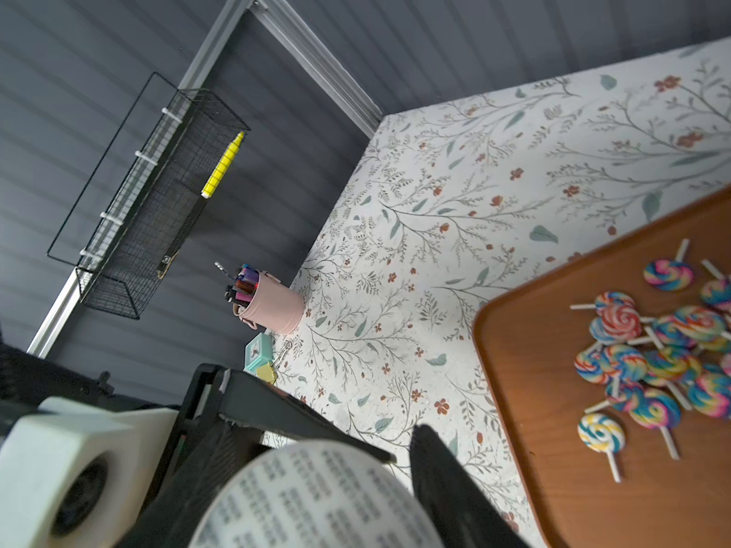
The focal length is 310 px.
> Compute the distance from the fingertips to the brown tray seen at (664, 493).
The gap is 0.27 meters.
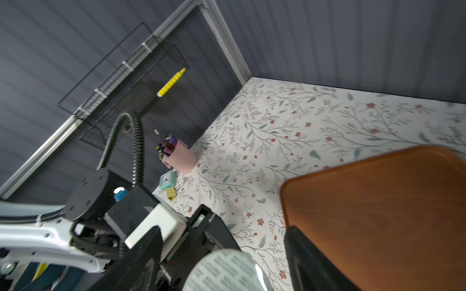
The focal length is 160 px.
> Compute the distance from the fingertips to the brown tray seen at (379, 210).
The gap is 0.35 meters.
